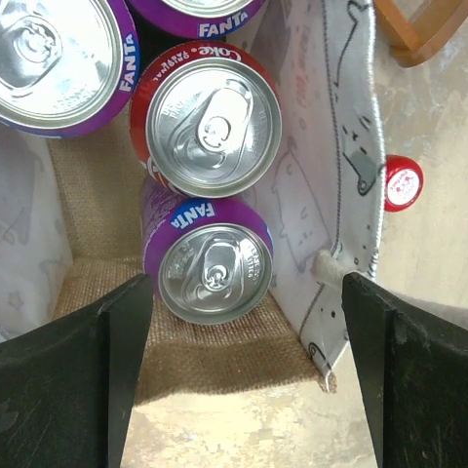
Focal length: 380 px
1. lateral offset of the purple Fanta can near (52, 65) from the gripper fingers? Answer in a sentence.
Seen from the wrist camera, the purple Fanta can near (52, 65) is offset from the fingertips by 0.06 m left.
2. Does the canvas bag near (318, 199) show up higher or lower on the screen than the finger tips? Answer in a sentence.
In the picture, the canvas bag near (318, 199) appears higher than the finger tips.
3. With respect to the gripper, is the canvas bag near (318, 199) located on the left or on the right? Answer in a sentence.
To center on the canvas bag near (318, 199), the arm must translate right.
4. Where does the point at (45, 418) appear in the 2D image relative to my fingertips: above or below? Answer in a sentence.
In the 2D image, the point at (45, 418) is below the fingertips.
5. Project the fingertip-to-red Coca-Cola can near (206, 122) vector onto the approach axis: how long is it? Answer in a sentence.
The along-axis distance from the fingertips to the red Coca-Cola can near (206, 122) works out to 0.04 m.
